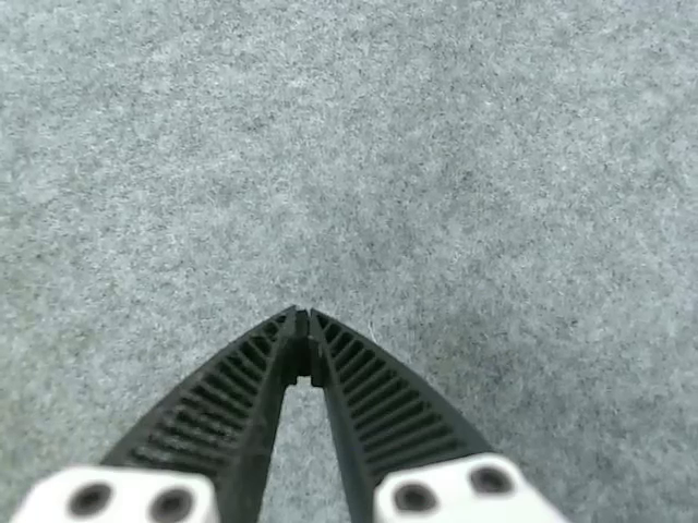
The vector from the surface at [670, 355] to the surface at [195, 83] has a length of 20.0 centimeters.
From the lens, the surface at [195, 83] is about 19.8 centimeters away.
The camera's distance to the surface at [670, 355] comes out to 16.8 centimeters.
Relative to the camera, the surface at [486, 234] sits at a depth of 18.0 centimeters.
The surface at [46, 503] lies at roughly 7.1 centimeters from the camera.
